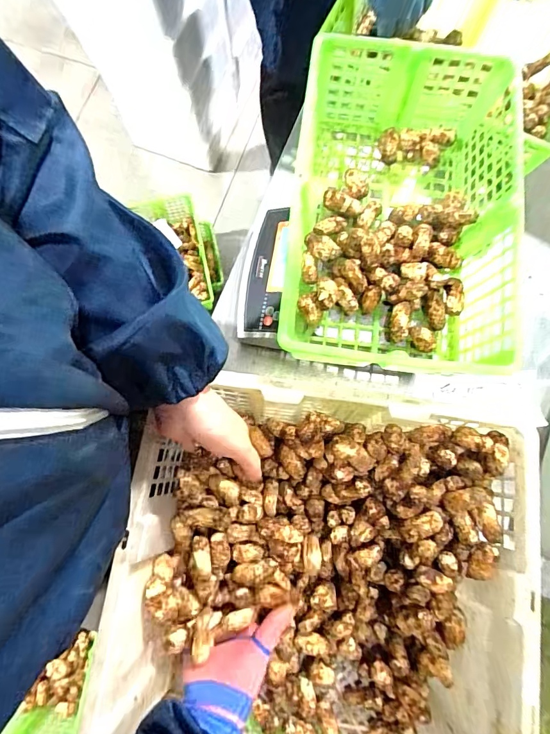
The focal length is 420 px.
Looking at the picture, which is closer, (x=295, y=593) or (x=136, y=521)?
(x=136, y=521)

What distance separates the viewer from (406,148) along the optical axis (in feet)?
1.620

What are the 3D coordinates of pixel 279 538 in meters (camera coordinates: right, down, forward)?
(0.004, 0.178, 0.441)

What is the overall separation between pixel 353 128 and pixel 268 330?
271mm

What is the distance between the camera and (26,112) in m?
0.243

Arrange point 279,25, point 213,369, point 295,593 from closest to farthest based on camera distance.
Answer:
point 213,369 → point 295,593 → point 279,25

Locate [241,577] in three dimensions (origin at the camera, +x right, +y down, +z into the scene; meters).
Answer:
(-0.034, 0.213, 0.429)

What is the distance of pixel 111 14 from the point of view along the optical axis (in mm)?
1023

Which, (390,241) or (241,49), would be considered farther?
(241,49)

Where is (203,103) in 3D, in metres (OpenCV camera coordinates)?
(-0.194, -0.716, 1.152)

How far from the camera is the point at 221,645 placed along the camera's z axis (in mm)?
428

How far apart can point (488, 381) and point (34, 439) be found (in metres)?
0.528

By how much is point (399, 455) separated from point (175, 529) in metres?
0.232

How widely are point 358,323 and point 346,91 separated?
0.858 feet

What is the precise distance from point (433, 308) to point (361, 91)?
0.257 m

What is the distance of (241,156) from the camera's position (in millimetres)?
1377

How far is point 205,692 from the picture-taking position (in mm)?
394

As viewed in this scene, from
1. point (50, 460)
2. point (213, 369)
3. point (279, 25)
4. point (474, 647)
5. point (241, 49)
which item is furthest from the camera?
point (241, 49)

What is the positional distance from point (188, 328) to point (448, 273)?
0.321 meters

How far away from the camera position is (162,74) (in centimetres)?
110.6

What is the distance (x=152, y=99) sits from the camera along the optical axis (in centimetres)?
121.4

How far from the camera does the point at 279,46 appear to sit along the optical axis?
0.888 m

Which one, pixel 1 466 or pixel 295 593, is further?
pixel 295 593
